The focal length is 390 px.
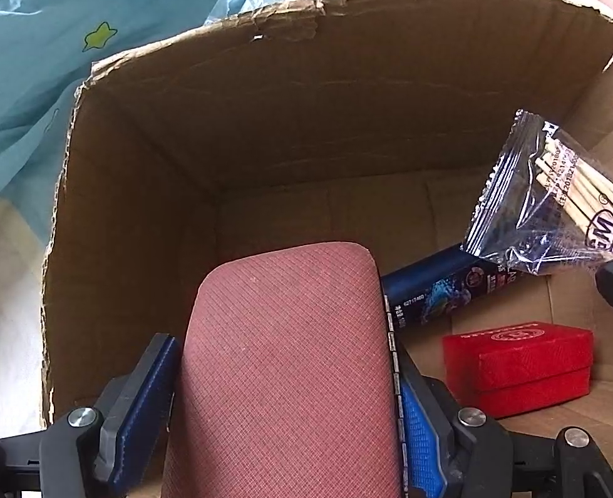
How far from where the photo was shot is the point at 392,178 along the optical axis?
0.260 m

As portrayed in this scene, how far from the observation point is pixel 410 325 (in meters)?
0.211

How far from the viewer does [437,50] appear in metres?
0.141

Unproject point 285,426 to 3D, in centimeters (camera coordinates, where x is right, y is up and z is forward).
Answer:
(-0.5, -4.4, 8.9)

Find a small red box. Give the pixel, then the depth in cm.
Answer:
(519, 366), 15.6 cm

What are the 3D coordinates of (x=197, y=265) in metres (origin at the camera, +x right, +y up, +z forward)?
(-0.065, -0.010, 0.226)

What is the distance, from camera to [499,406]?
0.155m

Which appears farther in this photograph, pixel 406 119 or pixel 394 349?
pixel 406 119

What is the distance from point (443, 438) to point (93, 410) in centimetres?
7.8

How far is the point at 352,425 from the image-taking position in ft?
0.280

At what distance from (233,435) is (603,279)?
126mm

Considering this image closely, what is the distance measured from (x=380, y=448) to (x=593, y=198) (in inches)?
4.19

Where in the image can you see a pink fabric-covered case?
(290,416)

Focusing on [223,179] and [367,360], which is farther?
[223,179]

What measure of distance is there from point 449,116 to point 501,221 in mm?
92

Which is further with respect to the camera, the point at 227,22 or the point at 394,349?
the point at 227,22

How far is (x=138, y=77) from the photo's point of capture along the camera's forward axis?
13.4 centimetres

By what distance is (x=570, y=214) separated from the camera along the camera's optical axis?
111mm

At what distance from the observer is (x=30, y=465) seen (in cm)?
5.7

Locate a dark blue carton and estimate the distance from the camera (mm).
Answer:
(441,291), 205 mm

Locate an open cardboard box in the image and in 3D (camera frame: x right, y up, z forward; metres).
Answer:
(353, 66), at (0.021, 0.077, 0.150)
